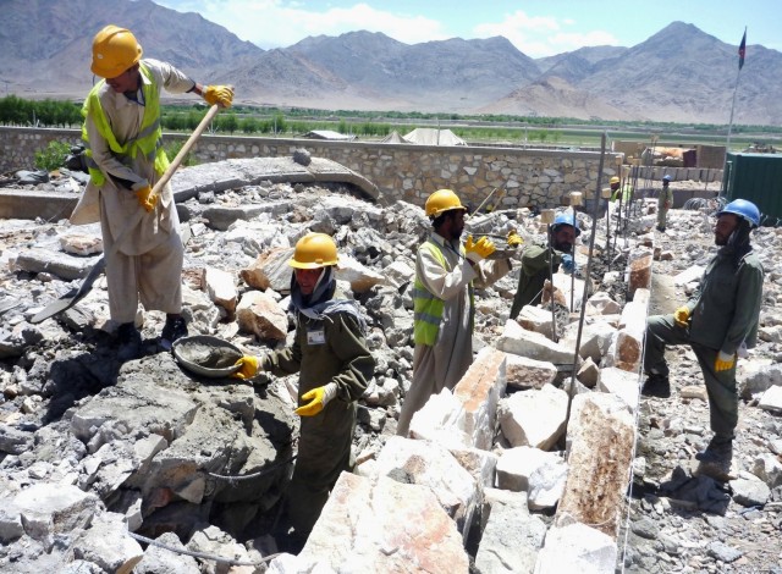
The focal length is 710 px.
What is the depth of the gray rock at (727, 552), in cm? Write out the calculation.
Opposite edges: (708, 546), (740, 557)
True size ≈ 18.1 cm
Size in pixels = sqrt((740 - 708)^2 + (557 - 546)^2) = 34 px
Distance = focal length * true size / size in pixels = 710 * 18.1 / 34 = 378.0 cm
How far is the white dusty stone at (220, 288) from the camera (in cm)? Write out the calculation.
Opposite edges: (205, 267), (234, 312)
True size ≈ 39.6 cm
Size in pixels = sqrt((234 - 205)^2 + (312 - 267)^2) = 54 px
Distance = focal length * true size / size in pixels = 710 * 39.6 / 54 = 520.7 cm
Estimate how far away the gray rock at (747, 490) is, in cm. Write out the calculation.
Opposite edges: (731, 491), (770, 491)
True size ≈ 22.9 cm
Size in pixels = 770 - 731 = 39 px
Distance = focal length * true size / size in pixels = 710 * 22.9 / 39 = 416.9 cm
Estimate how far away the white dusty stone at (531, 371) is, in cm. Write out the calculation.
Opposite edges: (505, 364), (557, 375)
True size ≈ 33.6 cm
Size in pixels = sqrt((557 - 505)^2 + (375 - 364)^2) = 53 px
Distance = focal length * true size / size in pixels = 710 * 33.6 / 53 = 450.1 cm
